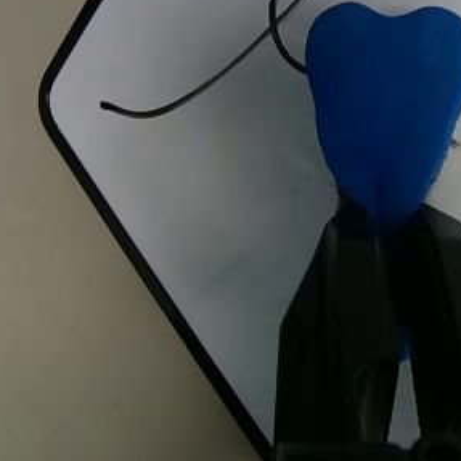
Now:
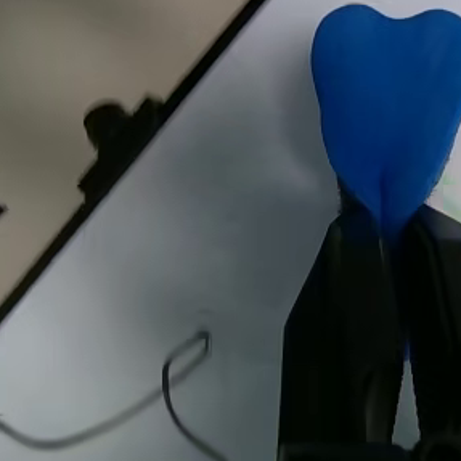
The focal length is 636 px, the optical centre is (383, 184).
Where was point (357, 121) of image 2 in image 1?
moved
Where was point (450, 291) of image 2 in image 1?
on the gripper
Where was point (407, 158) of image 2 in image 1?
moved
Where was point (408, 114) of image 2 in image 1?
moved
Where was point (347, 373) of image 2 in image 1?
on the gripper
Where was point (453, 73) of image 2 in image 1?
moved
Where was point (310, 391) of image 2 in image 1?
on the gripper
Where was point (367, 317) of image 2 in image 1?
on the gripper
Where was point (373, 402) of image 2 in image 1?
on the gripper
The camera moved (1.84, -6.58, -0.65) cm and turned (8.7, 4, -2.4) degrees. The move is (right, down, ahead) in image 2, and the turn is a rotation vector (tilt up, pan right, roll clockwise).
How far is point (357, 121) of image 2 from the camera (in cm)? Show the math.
Same point in image 1: it moved, so can't triangulate
Estimated depth ≈ 12.6 cm
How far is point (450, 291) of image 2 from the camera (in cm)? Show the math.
Same point in image 1: it moves with the camera, so can't triangulate
Estimated depth ≈ 9.7 cm
